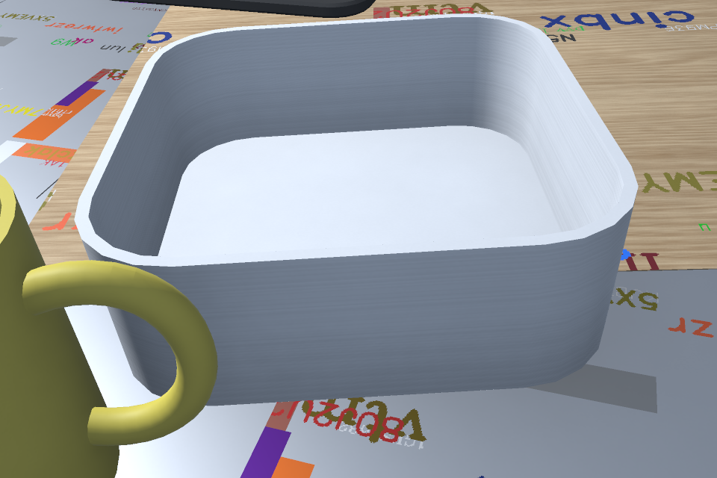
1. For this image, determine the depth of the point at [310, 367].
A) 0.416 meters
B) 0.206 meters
B
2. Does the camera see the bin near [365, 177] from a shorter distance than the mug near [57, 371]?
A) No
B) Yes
A
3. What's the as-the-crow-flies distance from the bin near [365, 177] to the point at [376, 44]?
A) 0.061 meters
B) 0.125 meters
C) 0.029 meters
A
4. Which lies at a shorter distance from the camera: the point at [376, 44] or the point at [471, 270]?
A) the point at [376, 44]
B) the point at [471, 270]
B
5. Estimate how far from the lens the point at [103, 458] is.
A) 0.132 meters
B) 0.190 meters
B
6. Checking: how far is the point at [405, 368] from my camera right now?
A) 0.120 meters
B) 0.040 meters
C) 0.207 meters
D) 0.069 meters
C
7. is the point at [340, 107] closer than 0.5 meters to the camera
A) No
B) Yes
B
